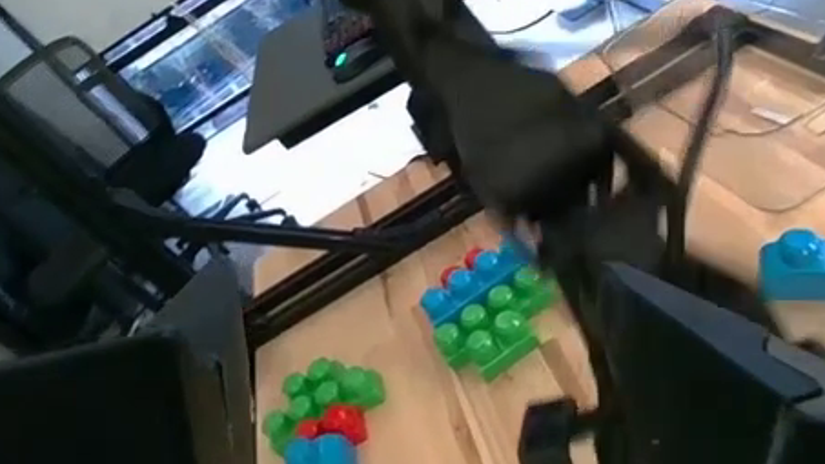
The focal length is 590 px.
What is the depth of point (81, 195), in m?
0.58
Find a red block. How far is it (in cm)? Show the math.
Pixel: (343, 421)
Endpoints: (324, 413), (366, 430)
Size in pixels = sqrt((366 - 324)**2 + (430 - 413)**2) = 45 px
True size ~ 4.4 cm
Distance from the camera = focal length * true size / size in pixels = 590 * 4.4 / 45 = 57.7 cm
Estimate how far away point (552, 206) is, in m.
0.29
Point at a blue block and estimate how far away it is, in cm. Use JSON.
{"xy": [804, 262], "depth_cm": 44.0}
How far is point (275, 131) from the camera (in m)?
1.07
